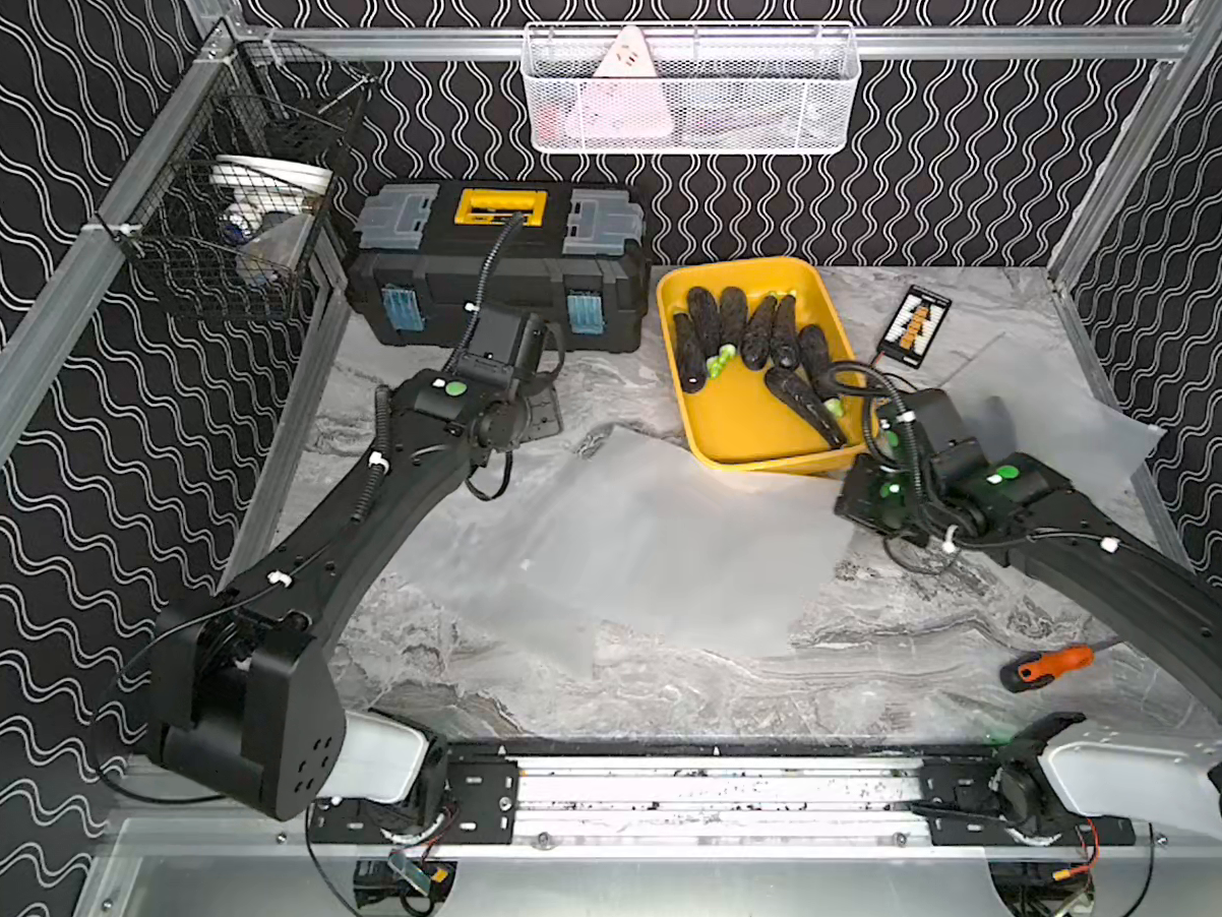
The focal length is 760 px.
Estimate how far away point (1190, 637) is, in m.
0.47
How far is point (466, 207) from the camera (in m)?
1.06
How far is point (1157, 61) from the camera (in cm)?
97.9
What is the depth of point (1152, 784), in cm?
54.0
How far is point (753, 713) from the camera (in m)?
0.82
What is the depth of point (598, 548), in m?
0.93
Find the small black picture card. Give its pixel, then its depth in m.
(914, 328), 1.132 m
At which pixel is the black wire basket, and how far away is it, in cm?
(228, 228), 86.1 cm
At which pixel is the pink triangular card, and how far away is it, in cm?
(625, 99), 88.0 cm
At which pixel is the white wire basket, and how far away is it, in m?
(622, 86), 0.937 m
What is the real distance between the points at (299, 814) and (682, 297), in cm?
82.7
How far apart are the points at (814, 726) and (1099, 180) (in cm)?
87.4
